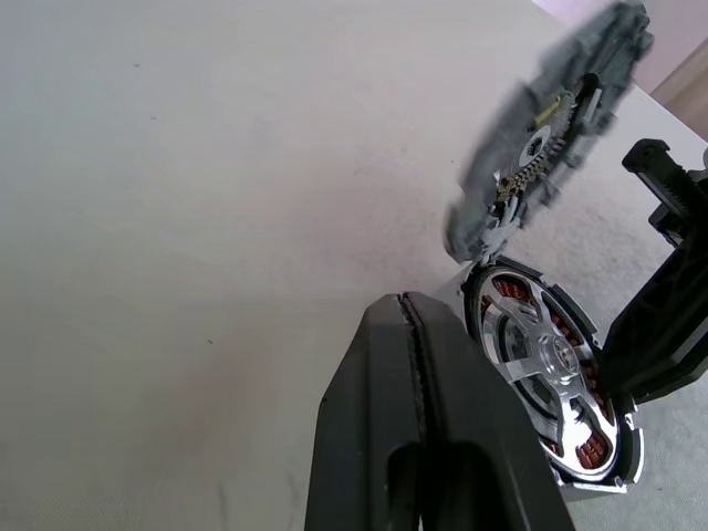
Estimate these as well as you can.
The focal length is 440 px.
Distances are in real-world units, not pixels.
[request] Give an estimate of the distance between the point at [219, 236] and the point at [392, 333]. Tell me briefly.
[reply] About 11.4 centimetres apart.
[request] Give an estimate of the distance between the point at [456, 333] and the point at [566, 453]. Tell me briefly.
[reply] About 9.2 centimetres apart.
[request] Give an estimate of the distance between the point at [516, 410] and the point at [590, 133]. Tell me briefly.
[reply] About 10.3 centimetres apart.
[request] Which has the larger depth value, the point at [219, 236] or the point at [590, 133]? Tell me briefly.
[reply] The point at [219, 236] is the farther one.
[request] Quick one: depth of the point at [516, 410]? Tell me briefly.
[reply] Around 6.3 centimetres.
